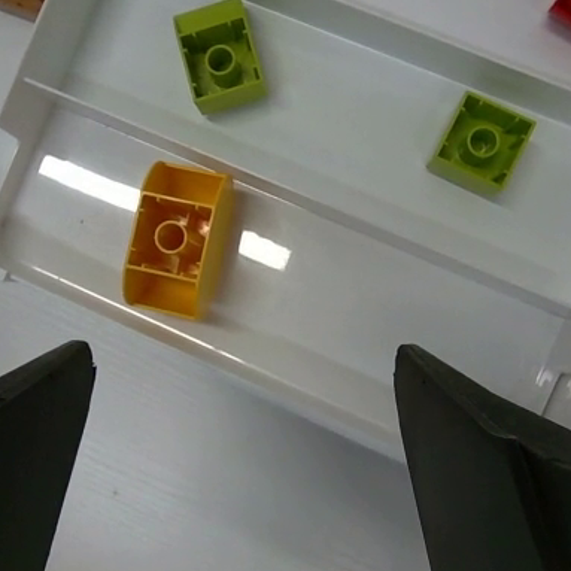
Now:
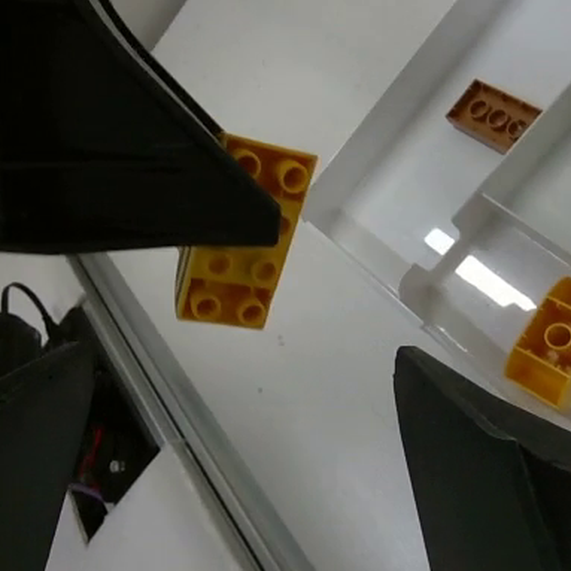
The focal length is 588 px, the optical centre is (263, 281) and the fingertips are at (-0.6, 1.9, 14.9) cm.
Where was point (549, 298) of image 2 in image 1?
[146, 195]
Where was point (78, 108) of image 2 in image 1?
out of view
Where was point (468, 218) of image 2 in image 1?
[22, 116]
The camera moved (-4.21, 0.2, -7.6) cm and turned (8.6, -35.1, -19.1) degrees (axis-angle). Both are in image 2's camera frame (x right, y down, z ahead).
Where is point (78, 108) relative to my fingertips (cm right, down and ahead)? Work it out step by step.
Match in image 1: out of view, so can't triangulate
Estimated depth ≈ 14.9 cm
Right of the camera = (x - centre x) * depth / focal length = (78 - 263) * 14.9 / 588 = -4.7 cm
Down from the camera = (y - centre y) * depth / focal length = (108 - 281) * 14.9 / 588 = -4.4 cm
Offset = (right, down, depth) - fingertips = (-4.7, -4.4, 14.9) - (-0.6, 1.9, 14.9) = (-4.1, -6.3, 0.0) cm
Between the fingers? no
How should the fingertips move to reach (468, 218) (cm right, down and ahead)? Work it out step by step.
Match in image 1: (22, 116)
Lens distortion: too large to triangulate
Estimated depth ≈ 35.4 cm
Right of the camera = (x - centre x) * depth / focal length = (468 - 263) * 35.4 / 588 = 12.3 cm
Down from the camera = (y - centre y) * depth / focal length = (218 - 281) * 35.4 / 588 = -3.8 cm
Offset = (right, down, depth) - fingertips = (12.3, -3.8, 35.4) - (-0.6, 1.9, 14.9) = (12.9, -5.7, 20.5) cm
Between the fingers? no
